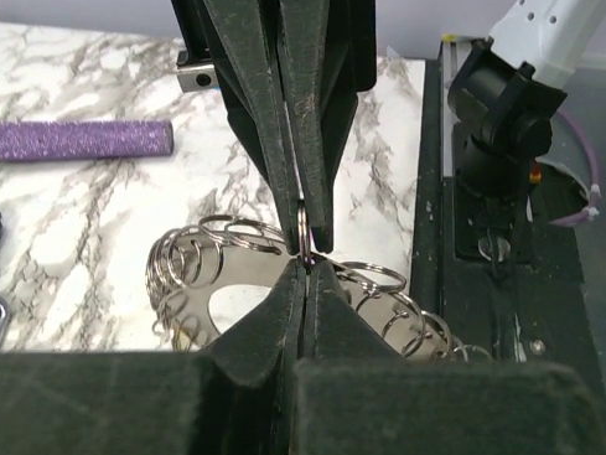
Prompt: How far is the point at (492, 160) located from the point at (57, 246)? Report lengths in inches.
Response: Approximately 16.4 inches.

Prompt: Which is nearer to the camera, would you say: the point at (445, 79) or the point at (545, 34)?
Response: The point at (545, 34).

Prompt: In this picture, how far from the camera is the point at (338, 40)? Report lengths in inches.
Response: Approximately 6.5 inches.

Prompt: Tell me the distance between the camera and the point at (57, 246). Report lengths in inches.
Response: Approximately 18.5 inches.

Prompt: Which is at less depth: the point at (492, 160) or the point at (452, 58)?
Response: The point at (492, 160).

